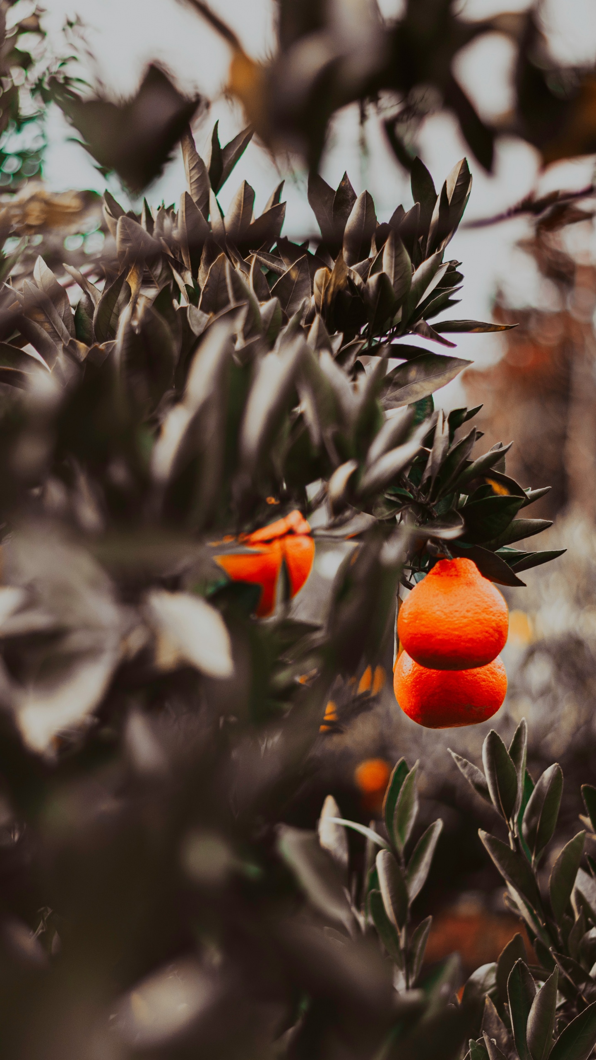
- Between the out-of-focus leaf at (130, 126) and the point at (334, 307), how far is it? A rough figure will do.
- 313 mm.
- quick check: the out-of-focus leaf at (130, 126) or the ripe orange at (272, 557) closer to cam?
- The out-of-focus leaf.
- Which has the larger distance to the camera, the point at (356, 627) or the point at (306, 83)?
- The point at (356, 627).
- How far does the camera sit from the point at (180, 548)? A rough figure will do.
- 364 mm.
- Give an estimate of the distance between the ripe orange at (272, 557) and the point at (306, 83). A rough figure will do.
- 283 mm.
